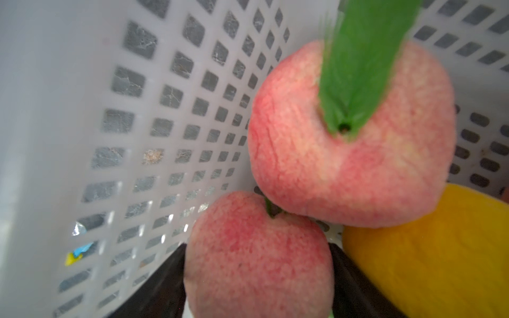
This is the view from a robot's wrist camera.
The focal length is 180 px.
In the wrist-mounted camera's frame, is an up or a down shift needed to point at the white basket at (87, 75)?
It's up.
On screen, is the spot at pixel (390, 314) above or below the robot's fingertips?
The spot at pixel (390, 314) appears below the robot's fingertips in the photo.
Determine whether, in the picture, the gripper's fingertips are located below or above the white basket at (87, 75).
In the picture, the gripper's fingertips are below the white basket at (87, 75).
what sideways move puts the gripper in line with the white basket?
Maybe 3.6 centimetres to the left.
